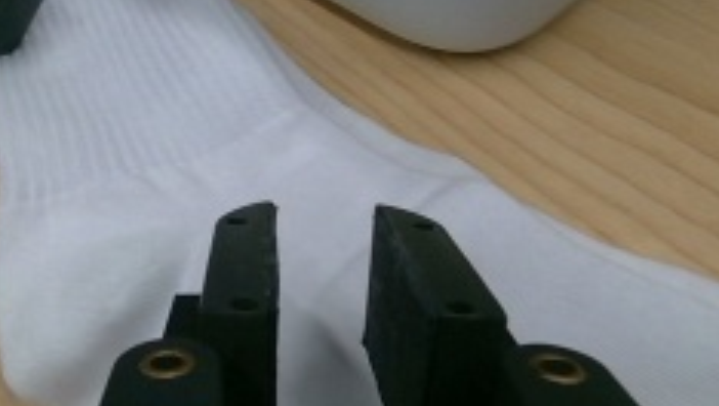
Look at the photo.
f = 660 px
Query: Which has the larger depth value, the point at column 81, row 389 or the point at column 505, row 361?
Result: the point at column 81, row 389
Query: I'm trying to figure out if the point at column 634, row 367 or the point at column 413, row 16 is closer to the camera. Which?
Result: the point at column 634, row 367
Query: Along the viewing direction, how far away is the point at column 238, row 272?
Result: 3.1 inches
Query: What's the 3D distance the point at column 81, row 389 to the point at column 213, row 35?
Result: 3.8 inches
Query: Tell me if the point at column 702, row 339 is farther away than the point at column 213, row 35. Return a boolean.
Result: false
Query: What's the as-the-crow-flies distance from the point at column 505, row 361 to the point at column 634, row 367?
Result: 2.1 inches
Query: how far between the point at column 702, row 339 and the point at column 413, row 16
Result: 3.9 inches
